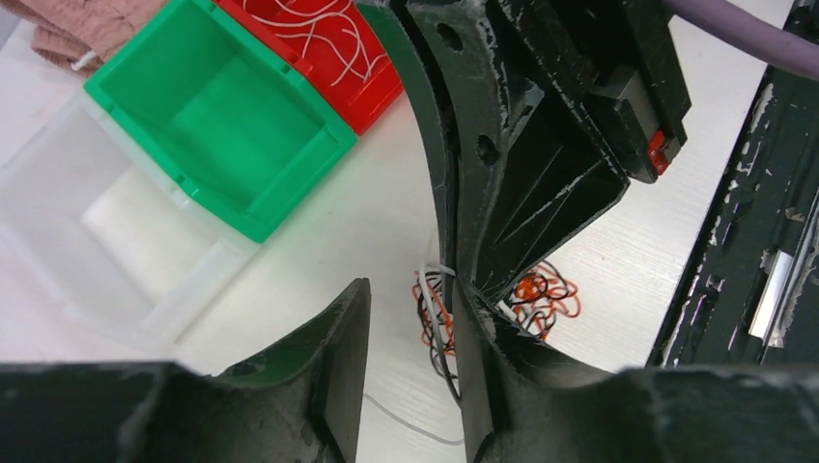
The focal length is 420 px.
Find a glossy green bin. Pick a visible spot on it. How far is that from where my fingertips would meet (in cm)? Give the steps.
Where the fingertips would meet: pixel (410, 285), depth ≈ 14.9 cm
Glossy green bin: pixel (240, 130), depth ≈ 39.1 cm
Ahead = object depth - fingertip depth = 39.1 - 14.9 = 24.2 cm
Right of the fingertips ≈ -16.4 cm
Down from the fingertips ≈ -11.5 cm
Total distance = sqrt(ahead^2 + right^2 + down^2) = sqrt(24.2^2 + (-16.4)^2 + (-11.5)^2) = 31.4 cm
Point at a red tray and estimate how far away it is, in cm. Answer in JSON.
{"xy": [317, 31], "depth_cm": 39.9}
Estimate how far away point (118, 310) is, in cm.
33.8
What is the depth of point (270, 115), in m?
0.39
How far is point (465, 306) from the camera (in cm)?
11.7
